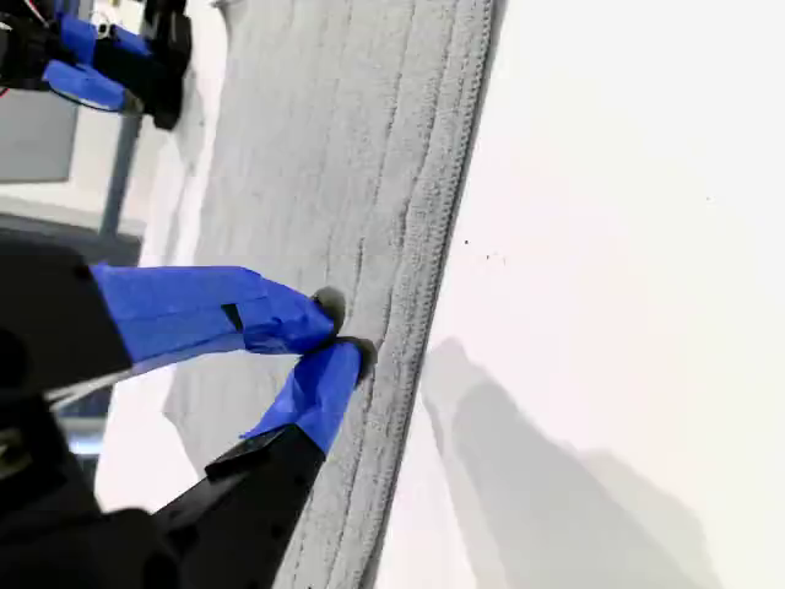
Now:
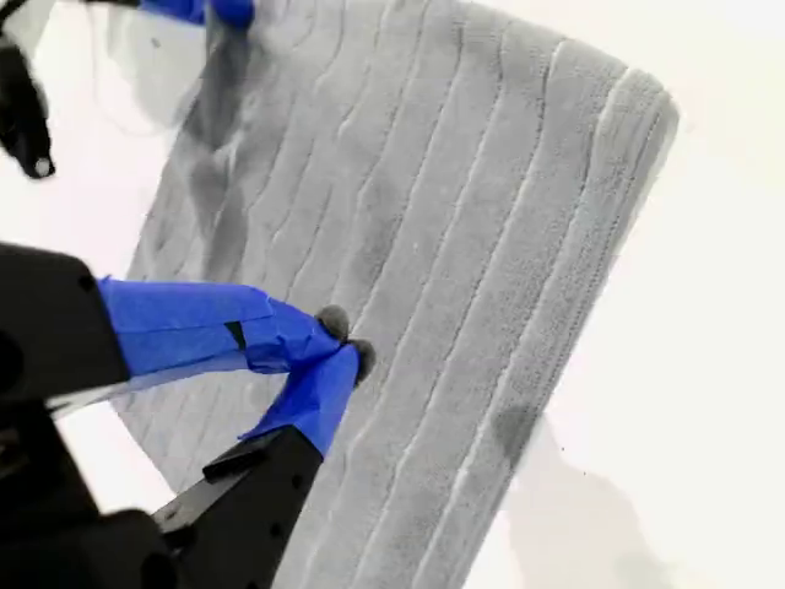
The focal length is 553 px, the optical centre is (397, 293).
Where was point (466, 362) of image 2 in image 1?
[371, 215]
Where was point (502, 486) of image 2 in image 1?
[416, 333]
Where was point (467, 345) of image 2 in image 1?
[369, 196]
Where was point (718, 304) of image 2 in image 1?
out of view
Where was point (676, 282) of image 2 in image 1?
out of view
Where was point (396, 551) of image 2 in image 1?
[344, 474]
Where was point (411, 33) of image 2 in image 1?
out of view
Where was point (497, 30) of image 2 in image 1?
out of view
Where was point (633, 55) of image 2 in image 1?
out of view
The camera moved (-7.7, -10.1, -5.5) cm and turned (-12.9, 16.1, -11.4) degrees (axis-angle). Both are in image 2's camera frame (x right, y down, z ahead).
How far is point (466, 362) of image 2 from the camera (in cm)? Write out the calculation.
Match in image 1: (371, 215)
Lens distortion: small
Corrected for the turn = (371, 215) rotated by (12.9, -16.1, 11.4) degrees = (234, 53)
Disparity in y = 53 - 362 = -309 px
Pixels from centre = 53 - 293 = -240 px
Depth = (focal length · move down - pixels from centre · move ahead) / disparity = (553 · (-10.1) - (-240) · (-5.5)) / (-309) = (-5585.3 - 1320) / (-309) = -6905.3 / (-309) = 22.3 cm
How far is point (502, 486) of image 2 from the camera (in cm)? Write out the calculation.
Match in image 1: (416, 333)
Lens distortion: small
Corrected for the turn = (416, 333) rotated by (12.9, -16.1, 11.4) degrees = (262, 194)
Disparity in y = 194 - 486 = -292 px
Pixels from centre = 194 - 293 = -99 px
Depth = (focal length · move down - pixels from centre · move ahead) / disparity = (553 · (-10.1) - (-99) · (-5.5)) / (-292) = (-5585.3 - 544.5) / (-292) = -6129.8 / (-292) = 21.0 cm
